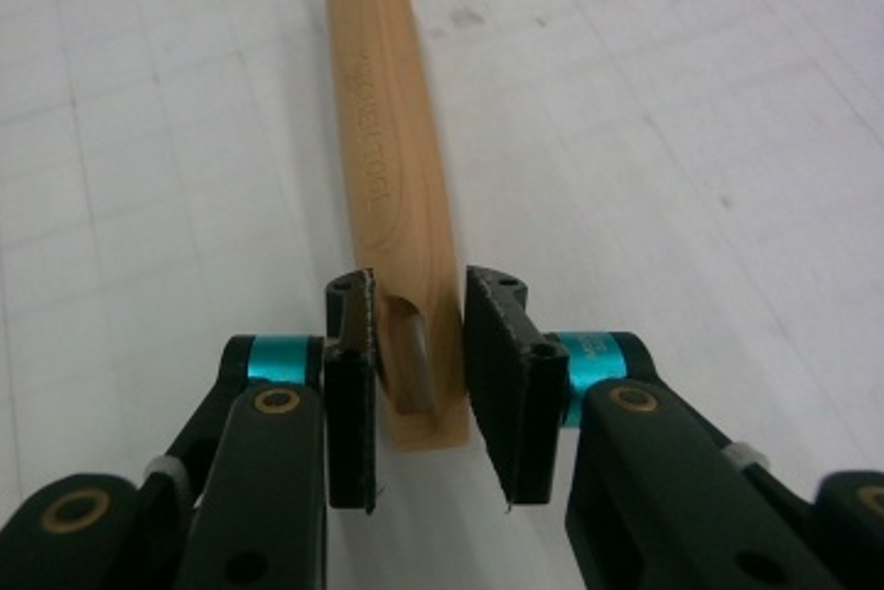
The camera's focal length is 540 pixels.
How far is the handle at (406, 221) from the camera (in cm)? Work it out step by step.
True span ≈ 1.9 cm
Edge pixels: (353, 229), (453, 215)
Apparent span = √((453 − 353)² + (229 − 215)²) = 101 px
Depth = focal length × true span ÷ apparent span = 540 × 1.9 ÷ 101 = 10.2 cm
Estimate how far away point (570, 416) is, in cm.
7.4
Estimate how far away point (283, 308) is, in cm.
12.4
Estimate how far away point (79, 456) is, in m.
0.115
